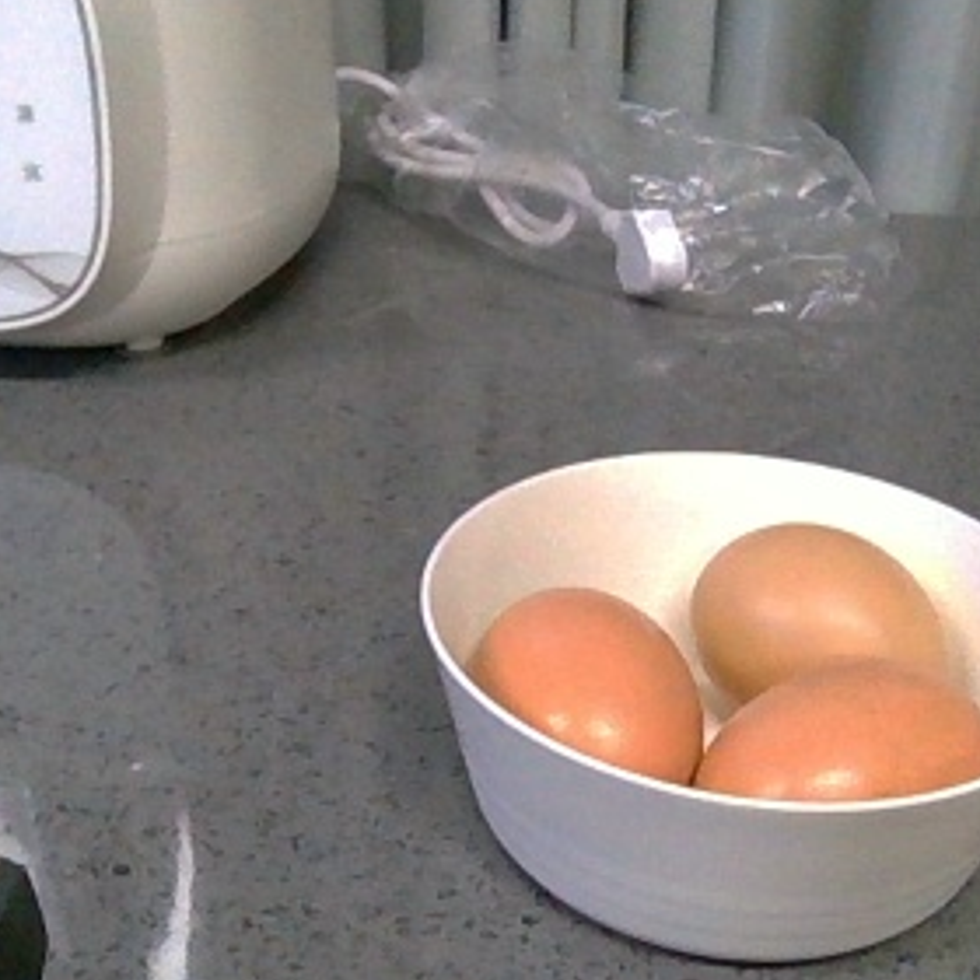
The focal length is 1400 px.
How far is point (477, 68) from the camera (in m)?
0.601
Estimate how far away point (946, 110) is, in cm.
62.3
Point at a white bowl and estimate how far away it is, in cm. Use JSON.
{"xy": [701, 873], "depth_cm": 21.5}
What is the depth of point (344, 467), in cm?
39.8
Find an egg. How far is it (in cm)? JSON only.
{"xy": [579, 663], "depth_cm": 24.6}
